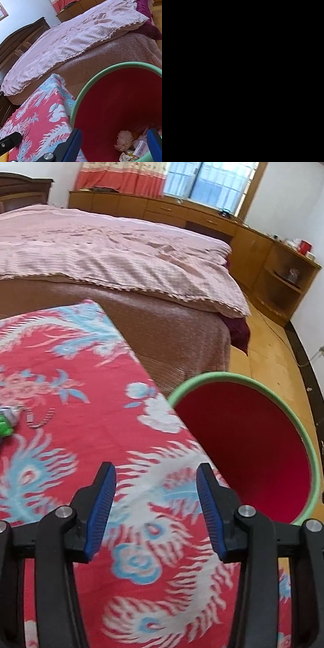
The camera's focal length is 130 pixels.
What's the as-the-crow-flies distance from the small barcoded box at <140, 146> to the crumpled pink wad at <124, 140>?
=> Approx. 0.062 meters.
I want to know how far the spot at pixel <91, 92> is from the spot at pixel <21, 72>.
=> Approx. 1.290 meters.
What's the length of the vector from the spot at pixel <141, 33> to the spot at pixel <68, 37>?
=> Approx. 0.685 meters.
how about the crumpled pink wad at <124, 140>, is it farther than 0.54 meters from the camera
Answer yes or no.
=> No.
